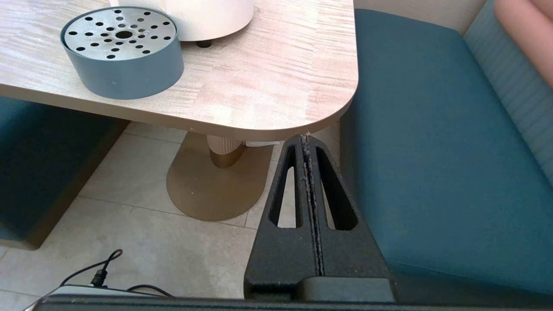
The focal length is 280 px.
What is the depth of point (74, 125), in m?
0.91
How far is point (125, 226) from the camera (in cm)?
97.8
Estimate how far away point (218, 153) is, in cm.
113.0
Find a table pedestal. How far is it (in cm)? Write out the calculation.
Position in the image: (214, 192)
Edges: (168, 171), (264, 187)
Apparent size = √((264 - 168)² + (187 - 171)²) = 97 px
Real size ≈ 39.5 cm
Depth = focal length × real size / apparent size = 280 × 39.5 / 97 = 114.0 cm
